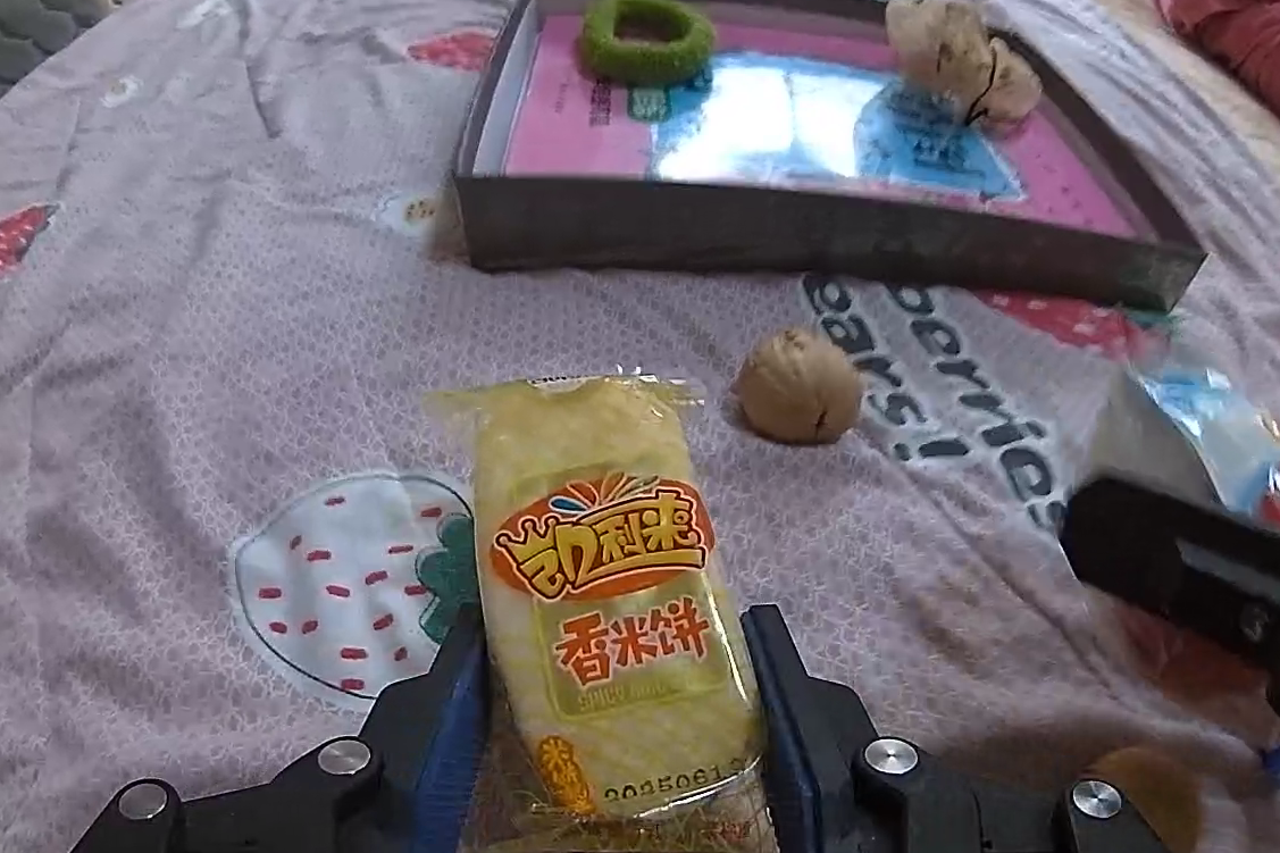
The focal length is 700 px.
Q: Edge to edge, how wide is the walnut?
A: About 3.4 cm.
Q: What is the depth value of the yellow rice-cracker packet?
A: About 10.8 cm.
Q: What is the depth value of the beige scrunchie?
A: About 27.4 cm.
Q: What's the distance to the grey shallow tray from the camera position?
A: About 22.1 cm.
